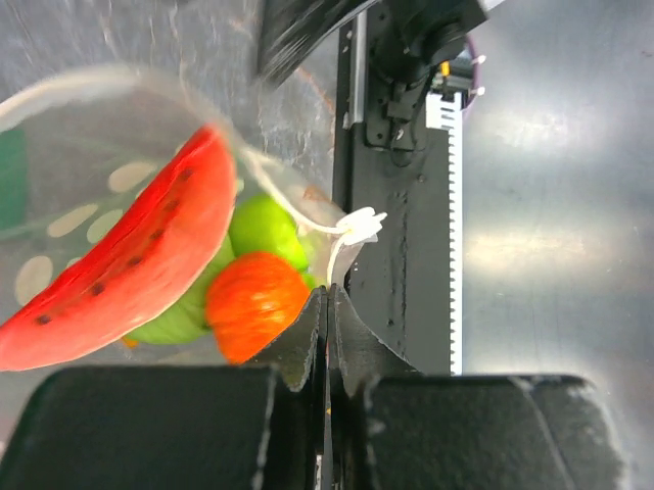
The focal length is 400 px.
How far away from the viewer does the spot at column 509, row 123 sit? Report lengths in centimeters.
47.8 centimeters
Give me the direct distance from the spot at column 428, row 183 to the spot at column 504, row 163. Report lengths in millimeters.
106 millimeters
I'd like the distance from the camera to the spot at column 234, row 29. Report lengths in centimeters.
40.8 centimeters
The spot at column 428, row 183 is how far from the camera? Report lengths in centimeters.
43.8 centimeters
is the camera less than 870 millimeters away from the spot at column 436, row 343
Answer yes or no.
Yes
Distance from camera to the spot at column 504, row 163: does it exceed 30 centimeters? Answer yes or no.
Yes
